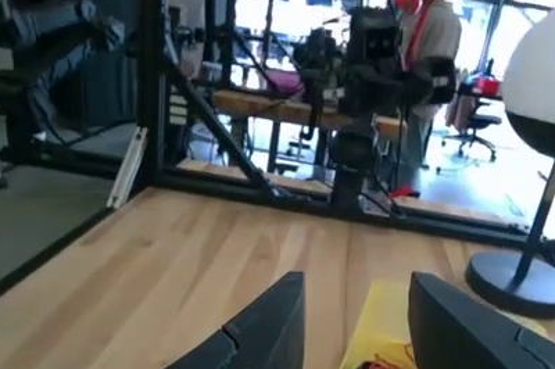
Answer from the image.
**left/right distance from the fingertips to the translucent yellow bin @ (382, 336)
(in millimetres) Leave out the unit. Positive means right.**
58

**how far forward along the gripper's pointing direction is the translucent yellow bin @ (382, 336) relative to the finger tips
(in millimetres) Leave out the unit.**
342

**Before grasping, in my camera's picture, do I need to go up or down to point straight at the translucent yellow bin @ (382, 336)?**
down

